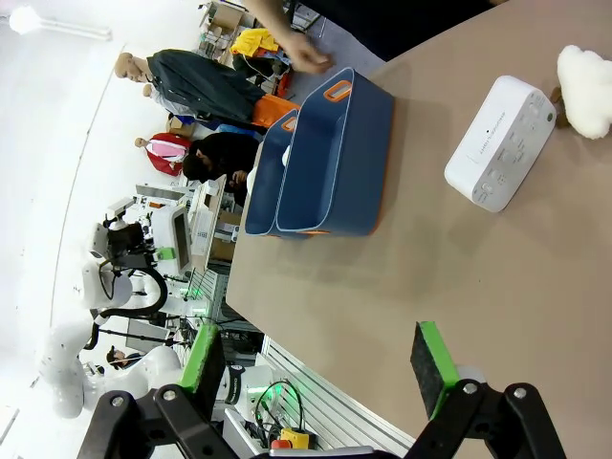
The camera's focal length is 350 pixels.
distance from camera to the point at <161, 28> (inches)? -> 144.2 in
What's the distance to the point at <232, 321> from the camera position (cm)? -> 217.8 cm
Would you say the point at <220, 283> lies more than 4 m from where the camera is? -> nope
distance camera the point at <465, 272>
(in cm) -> 36.9 cm
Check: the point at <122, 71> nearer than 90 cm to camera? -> nope
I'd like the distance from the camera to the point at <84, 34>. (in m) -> 3.258 m
